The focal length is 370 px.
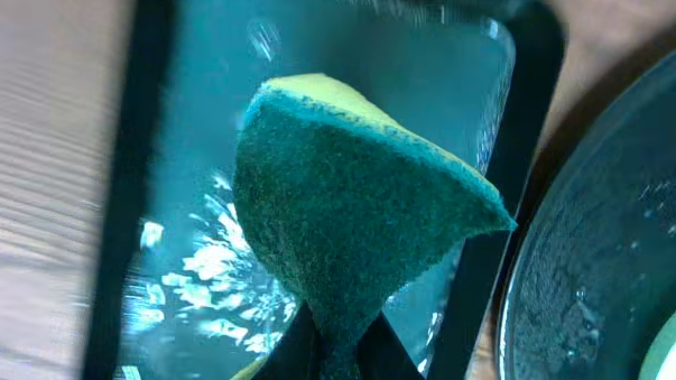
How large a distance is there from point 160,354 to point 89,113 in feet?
0.469

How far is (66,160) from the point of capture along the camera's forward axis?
20.1 cm

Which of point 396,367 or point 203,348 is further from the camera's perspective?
point 203,348

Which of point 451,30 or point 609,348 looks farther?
point 609,348

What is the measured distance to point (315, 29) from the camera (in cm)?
18.8

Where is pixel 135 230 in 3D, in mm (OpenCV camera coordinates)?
(-111, 22, 198)

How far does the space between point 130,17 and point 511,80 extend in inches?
7.98

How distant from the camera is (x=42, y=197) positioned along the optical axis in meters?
0.204

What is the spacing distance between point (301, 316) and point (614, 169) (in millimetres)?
202

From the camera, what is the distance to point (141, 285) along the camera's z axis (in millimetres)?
207

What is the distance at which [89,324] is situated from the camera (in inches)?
8.42

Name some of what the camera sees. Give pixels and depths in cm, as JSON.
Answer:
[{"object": "rectangular dark tray", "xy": [147, 155], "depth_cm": 19.3}, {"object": "green-yellow sponge", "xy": [348, 212], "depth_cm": 8.5}]

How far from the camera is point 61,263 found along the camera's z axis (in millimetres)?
209

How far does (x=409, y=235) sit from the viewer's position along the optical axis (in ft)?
0.280

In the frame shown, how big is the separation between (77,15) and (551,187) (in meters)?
0.264

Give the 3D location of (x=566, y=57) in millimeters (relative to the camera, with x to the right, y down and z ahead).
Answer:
(123, -71, 193)

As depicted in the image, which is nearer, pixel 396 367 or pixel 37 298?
pixel 396 367

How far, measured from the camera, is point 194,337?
0.211 m
